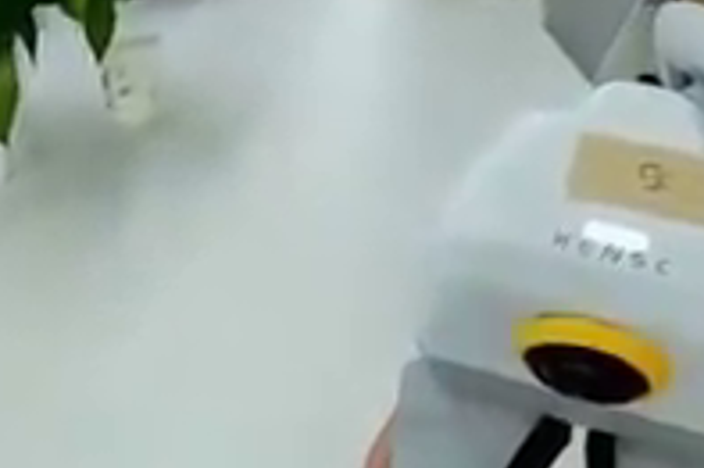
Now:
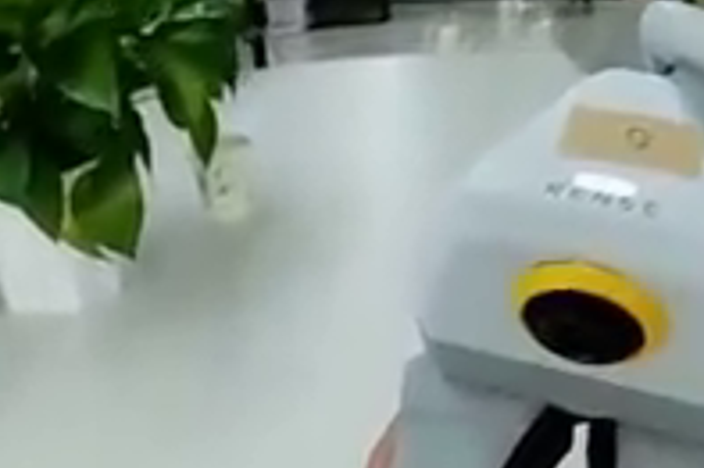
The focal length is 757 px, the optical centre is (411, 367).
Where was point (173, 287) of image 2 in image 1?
[58, 179]
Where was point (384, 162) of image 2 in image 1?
[303, 81]
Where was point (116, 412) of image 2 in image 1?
out of view
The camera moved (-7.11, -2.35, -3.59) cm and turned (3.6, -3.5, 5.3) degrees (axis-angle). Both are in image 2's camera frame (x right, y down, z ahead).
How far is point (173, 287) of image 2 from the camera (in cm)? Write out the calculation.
Match in image 1: (58, 179)
Lens distortion: too large to triangulate
Estimated depth ≈ 64.5 cm
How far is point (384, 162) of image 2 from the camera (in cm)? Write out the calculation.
Match in image 1: (303, 81)
Lens distortion: too large to triangulate
Estimated depth ≈ 92.7 cm
